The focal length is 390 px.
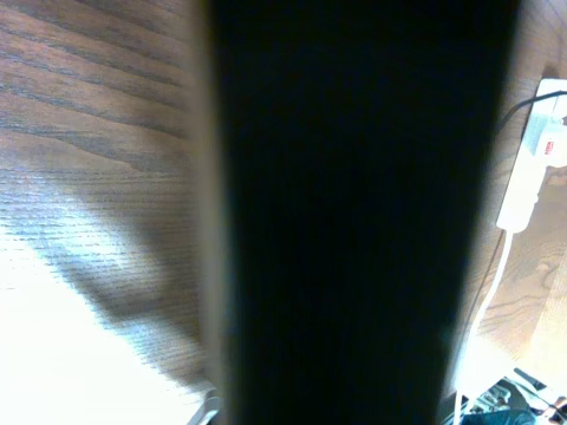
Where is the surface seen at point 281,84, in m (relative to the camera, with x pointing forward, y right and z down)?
(0.236, -0.001, -0.079)

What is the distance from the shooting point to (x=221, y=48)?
21.7 centimetres

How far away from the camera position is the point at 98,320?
0.226 m

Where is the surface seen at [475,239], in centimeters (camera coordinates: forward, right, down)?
(47.9, 25.0, 3.5)

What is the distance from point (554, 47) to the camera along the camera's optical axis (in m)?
0.464

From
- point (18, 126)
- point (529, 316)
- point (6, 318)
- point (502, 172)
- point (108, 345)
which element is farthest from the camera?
point (529, 316)

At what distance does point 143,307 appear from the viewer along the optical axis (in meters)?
0.239

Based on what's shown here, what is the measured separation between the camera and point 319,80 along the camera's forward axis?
0.807 feet

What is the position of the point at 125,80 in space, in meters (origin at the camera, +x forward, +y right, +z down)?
(0.194, -0.077, -0.065)

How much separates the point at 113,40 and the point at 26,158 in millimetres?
67

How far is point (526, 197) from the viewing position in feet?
1.673

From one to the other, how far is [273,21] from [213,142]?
0.260ft

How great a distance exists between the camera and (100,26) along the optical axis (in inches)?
7.11

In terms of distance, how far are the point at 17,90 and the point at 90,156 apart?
0.039 metres

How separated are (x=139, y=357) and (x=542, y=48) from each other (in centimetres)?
54.0

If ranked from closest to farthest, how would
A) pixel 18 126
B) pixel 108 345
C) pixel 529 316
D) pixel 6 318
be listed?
pixel 18 126, pixel 6 318, pixel 108 345, pixel 529 316

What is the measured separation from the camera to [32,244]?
0.194 m

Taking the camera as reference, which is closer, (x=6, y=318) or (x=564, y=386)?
(x=6, y=318)

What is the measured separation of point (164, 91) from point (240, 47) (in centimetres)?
5.1

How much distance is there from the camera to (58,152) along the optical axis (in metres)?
0.188

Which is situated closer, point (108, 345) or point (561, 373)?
point (108, 345)

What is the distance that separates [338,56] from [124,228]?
0.169 metres

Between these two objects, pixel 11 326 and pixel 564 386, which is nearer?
pixel 11 326
